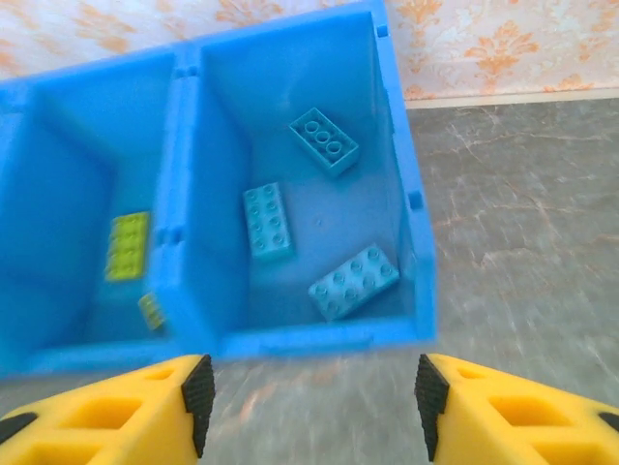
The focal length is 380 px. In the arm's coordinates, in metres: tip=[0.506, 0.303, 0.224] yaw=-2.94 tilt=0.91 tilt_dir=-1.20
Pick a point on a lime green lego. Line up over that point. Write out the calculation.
Lime green lego: at (130, 228)
Going straight down, the gripper lands at: (374, 395)
Offset right in the image ≈ -0.220 m
Offset up in the image ≈ 0.149 m
Image right, in the arm's axes = (cos(yaw), sin(yaw)) = (cos(-2.94), sin(-2.94)) = (-0.980, -0.200)
Image up, in the arm's axes = (-sin(yaw), cos(yaw)) = (0.200, -0.980)
Move = offset right × image right + offset up × image up = -0.220 × (-0.980, -0.200) + 0.149 × (0.200, -0.980) = (0.245, -0.102) m
Goal = tip + move = (0.506, 0.303) + (0.245, -0.102) = (0.751, 0.201) m
Distance to move = √(0.245² + (-0.102)²) = 0.265 m
Already lined up (within 0.02 m)? 0.265 ≥ 0.02, so no
